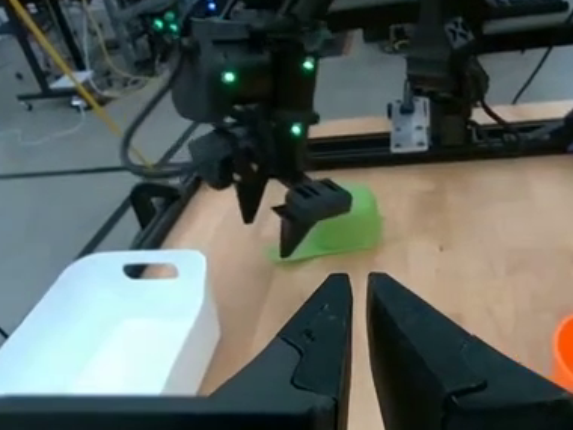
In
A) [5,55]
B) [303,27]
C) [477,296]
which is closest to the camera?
[303,27]

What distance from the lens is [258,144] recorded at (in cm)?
42.1

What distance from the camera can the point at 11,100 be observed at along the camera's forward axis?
468.9 centimetres

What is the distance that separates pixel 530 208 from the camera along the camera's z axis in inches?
20.91

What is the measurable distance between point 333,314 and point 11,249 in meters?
2.67

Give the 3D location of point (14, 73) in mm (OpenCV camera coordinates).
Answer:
(-2835, -1482, 5262)

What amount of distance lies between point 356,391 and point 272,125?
0.749 feet

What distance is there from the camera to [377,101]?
2.99 metres

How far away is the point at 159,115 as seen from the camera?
367.5 cm

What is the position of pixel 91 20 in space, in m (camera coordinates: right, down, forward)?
(-1.723, -1.724, 4.426)

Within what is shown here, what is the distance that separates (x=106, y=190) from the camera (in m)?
2.77

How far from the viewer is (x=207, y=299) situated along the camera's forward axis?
1.402 ft

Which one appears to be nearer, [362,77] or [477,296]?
[477,296]

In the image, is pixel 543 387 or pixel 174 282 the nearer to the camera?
pixel 543 387

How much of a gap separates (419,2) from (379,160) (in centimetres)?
20.7

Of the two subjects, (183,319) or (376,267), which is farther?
(376,267)

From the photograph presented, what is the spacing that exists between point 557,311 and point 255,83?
31.8 cm

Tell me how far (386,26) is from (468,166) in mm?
482

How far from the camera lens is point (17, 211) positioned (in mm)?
2742

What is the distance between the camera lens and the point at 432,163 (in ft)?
2.15

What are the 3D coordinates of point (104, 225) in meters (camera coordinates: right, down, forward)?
(-0.871, 0.051, 2.409)

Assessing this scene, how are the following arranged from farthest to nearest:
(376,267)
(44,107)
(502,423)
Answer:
(44,107) → (376,267) → (502,423)

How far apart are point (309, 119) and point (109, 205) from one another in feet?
7.76
